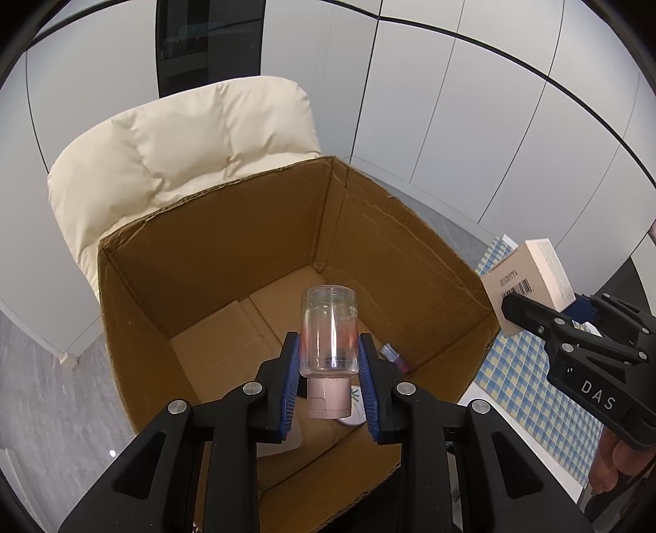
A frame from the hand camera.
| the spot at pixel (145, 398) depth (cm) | 13.3 |
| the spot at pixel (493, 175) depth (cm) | 100.3 |
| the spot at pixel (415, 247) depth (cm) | 27.1 |
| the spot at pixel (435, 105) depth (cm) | 97.5 |
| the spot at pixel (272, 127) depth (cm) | 39.6 |
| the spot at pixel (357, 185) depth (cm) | 29.4 |
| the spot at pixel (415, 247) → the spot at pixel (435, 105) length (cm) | 118.8 |
